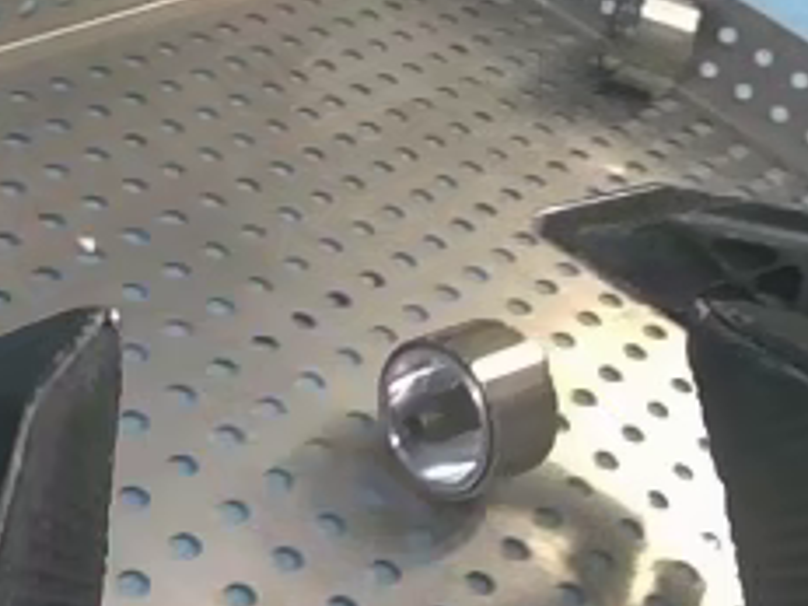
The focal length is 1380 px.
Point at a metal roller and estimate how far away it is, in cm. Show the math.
Location: (466, 401)
Endpoints: (390, 436), (549, 383)
Size in pixels = sqrt((549 - 390)^2 + (436 - 383)^2) = 168 px
Actual size: about 3.7 cm
Distance from the camera = focal length * actual size / size in pixels = 1380 * 3.7 / 168 = 30.4 cm
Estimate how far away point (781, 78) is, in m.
0.48
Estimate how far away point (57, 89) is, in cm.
37.6
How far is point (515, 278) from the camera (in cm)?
37.1
